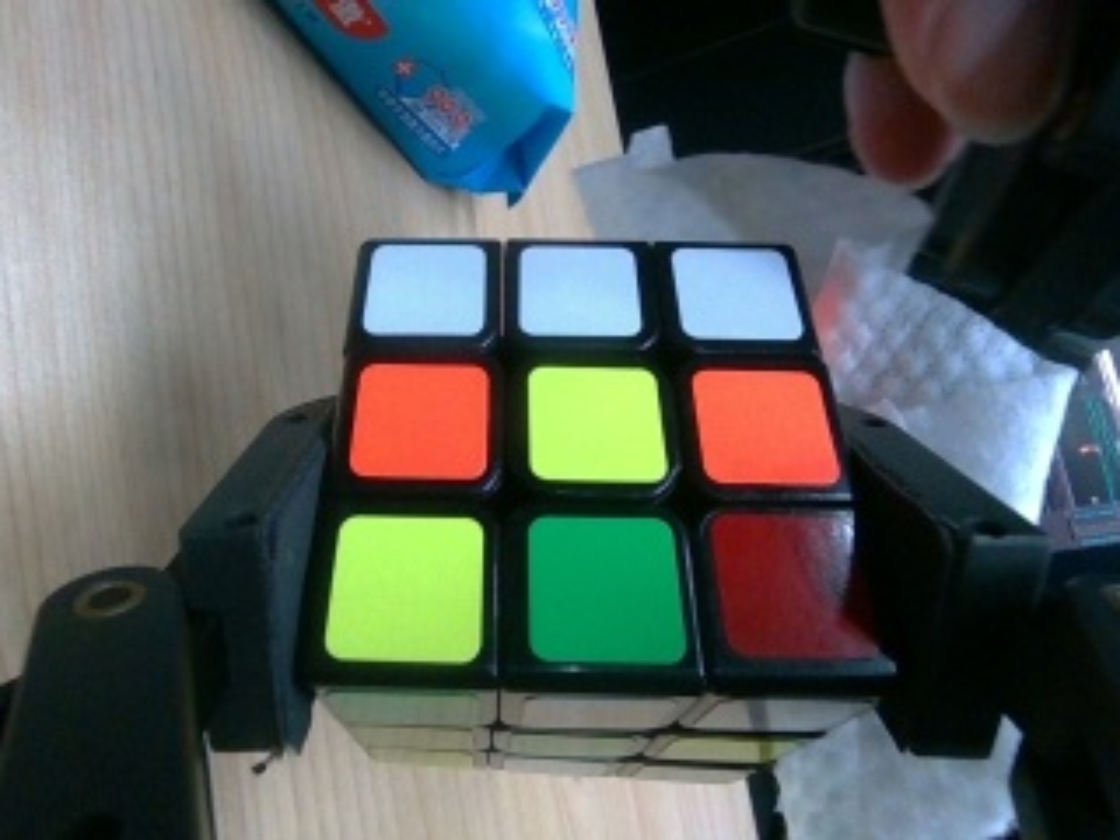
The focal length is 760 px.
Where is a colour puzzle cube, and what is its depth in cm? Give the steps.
Pixel: (586, 600)
Edge pixels: (323, 503), (851, 516)
Apparent span = sqrt((851 - 323)^2 + (516 - 503)^2) = 528 px
Actual span ≈ 6.0 cm
Distance = focal length * actual span / apparent span = 760 * 6.0 / 528 = 8.6 cm
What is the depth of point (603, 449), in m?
0.088
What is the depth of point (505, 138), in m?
0.264
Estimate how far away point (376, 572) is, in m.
0.082
